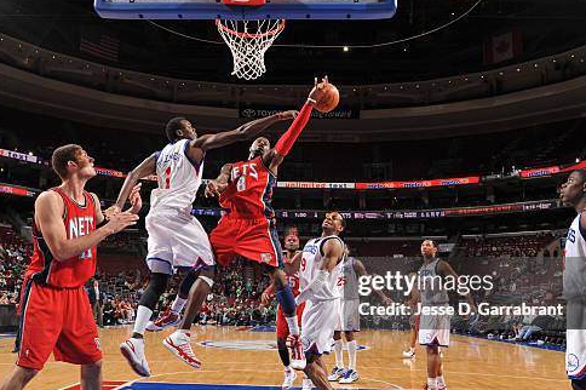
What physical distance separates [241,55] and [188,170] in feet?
28.4

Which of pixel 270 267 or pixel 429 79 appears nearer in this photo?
pixel 270 267

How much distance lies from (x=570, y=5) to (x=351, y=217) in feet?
48.1

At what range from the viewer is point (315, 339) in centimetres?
603

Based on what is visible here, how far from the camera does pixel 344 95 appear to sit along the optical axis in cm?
3229

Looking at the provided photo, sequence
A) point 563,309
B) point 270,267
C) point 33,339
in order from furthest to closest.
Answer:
point 563,309
point 270,267
point 33,339

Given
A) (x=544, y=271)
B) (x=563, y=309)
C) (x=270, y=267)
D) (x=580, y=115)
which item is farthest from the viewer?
(x=580, y=115)

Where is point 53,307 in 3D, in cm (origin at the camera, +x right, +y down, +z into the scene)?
(-179, 84, 423)

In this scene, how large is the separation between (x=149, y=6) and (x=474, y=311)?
1790cm

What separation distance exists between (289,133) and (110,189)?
91.1ft

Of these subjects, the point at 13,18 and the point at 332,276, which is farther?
the point at 13,18

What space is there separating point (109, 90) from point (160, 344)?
1814cm

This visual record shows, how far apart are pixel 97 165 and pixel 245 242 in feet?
82.6

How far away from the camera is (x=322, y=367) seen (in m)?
5.88

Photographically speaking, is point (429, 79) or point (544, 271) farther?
point (429, 79)

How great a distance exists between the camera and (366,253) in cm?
3295

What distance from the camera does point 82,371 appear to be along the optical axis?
4.63 m

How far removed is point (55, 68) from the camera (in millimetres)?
28423

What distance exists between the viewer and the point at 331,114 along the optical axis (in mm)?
30874

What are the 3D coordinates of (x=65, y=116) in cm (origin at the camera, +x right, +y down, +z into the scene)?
(-1229, -423, 3096)

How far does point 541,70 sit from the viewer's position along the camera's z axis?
28941 millimetres

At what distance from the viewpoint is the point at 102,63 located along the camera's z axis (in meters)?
28.6

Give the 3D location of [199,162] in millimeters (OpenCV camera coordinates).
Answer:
(-810, -276, 4954)
